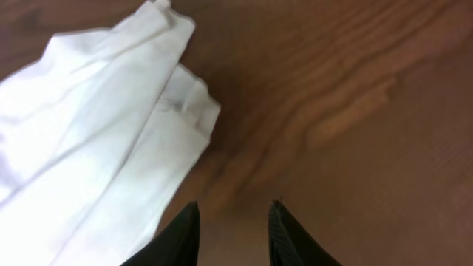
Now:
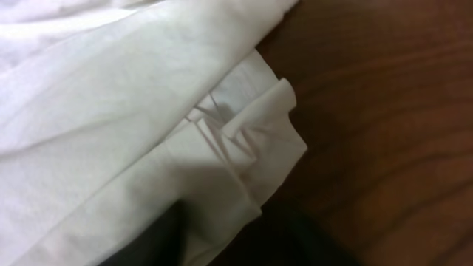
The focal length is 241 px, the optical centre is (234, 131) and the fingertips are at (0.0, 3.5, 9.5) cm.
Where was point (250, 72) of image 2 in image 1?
[180, 76]
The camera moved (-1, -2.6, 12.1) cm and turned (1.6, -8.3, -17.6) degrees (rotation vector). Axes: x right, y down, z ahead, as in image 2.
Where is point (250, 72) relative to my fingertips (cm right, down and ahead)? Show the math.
Same point in image 1: (180, 76)
Lens distortion: small, but the shift is too small to rely on once the turn is undone
Depth ≈ 12.1 cm
Right of the camera = (x - centre x) · depth / focal length = (250 - 234) · 12.1 / 241 = 0.8 cm
Down from the camera = (y - centre y) · depth / focal length = (72 - 131) · 12.1 / 241 = -3.0 cm
From the fingertips = (right, down, depth) - fingertips = (0.8, -3.0, 12.1) - (0.0, 3.5, 9.5) = (0.8, -6.5, 2.6) cm
Is that point where the fingertips would close? no
